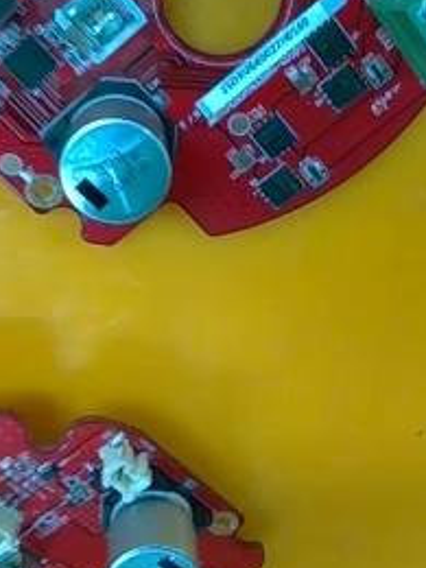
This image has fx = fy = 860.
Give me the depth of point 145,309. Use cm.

The camera is 15.7 centimetres from point 145,309.

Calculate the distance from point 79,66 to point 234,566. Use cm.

Somewhere around 10.2 centimetres.

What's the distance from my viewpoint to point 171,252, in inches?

That's 6.0 inches.

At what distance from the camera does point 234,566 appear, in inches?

Roughly 6.8 inches.

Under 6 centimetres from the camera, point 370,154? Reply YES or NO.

NO

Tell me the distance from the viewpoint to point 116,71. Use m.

Around 0.133 metres.

